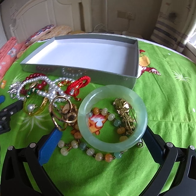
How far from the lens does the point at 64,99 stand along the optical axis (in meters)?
0.133

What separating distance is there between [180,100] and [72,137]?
196 mm

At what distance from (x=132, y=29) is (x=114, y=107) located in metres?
0.988

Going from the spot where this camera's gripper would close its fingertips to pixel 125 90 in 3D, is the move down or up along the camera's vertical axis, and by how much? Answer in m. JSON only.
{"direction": "up", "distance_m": 0.047}

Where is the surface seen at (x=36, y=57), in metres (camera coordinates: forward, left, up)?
(0.227, 0.194, 0.128)

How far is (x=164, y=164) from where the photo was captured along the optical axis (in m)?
0.040

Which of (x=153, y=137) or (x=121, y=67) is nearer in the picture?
(x=153, y=137)

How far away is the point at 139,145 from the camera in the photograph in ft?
0.316

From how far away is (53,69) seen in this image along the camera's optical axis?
0.157 m

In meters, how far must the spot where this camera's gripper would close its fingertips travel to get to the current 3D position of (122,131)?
0.032

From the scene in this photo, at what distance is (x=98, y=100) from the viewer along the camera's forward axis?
10.8 centimetres

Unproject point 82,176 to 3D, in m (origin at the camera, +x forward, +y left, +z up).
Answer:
(0.080, 0.020, -0.092)

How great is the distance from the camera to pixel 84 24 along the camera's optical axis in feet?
2.467

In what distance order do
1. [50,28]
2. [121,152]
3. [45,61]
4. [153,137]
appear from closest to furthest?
[153,137], [121,152], [45,61], [50,28]

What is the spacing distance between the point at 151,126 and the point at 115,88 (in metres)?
0.072

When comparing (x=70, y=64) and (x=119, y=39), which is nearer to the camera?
(x=70, y=64)

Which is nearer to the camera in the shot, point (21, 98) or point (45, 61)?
point (21, 98)

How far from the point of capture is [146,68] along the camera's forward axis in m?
0.178

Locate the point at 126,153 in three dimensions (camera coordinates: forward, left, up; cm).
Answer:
(9.4, -3.4, -6.6)

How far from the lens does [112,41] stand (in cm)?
23.4

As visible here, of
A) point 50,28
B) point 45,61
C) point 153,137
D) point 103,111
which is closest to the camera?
point 153,137

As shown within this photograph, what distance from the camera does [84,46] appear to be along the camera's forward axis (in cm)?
24.2

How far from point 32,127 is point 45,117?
3.0 cm

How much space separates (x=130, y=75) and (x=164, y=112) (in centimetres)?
9.0

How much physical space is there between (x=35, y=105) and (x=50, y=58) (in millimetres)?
152

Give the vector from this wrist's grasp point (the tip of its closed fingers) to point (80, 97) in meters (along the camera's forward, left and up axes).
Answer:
(0.015, 0.033, 0.040)

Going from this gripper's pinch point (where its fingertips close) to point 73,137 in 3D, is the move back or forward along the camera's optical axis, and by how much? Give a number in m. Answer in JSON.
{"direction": "back", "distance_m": 0.020}
